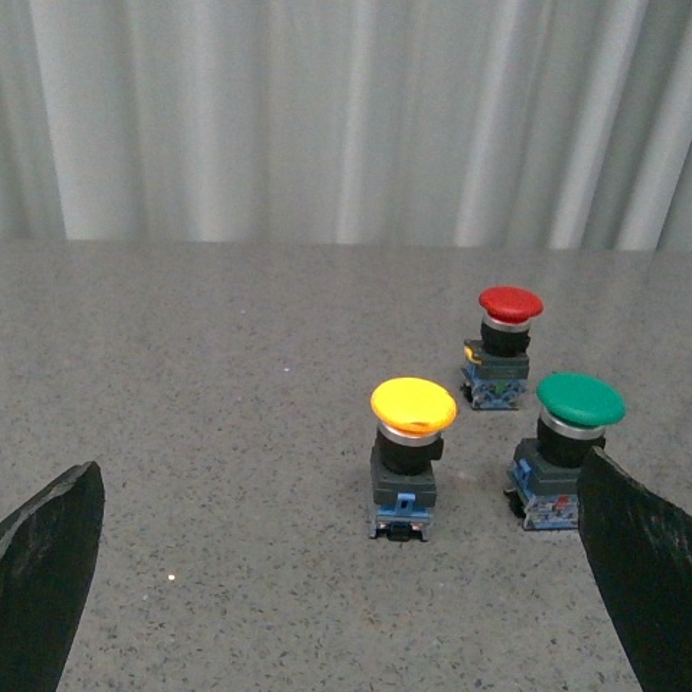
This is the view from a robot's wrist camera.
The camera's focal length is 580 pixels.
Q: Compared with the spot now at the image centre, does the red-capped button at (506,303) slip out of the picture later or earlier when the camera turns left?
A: earlier
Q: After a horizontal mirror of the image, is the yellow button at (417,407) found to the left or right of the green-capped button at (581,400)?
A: right
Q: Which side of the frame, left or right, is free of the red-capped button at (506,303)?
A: left
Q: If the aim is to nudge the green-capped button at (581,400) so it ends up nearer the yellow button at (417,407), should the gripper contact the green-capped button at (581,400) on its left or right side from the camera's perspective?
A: right
